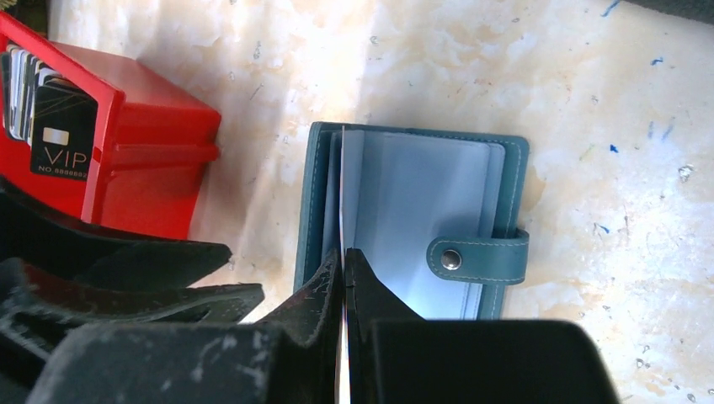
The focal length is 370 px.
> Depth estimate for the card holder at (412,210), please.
Close to 7.4 in.
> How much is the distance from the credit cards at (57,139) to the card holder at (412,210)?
Looks like 8.1 in.
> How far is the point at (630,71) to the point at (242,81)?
Approximately 8.1 in.
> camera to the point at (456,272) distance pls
Looks like 6.6 in.
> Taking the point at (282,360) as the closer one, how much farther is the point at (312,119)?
The point at (312,119) is farther by 7.1 in.
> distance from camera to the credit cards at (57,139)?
The camera is 8.1 in from the credit cards at (57,139).
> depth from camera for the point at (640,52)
The point at (640,52) sits about 5.6 in away.
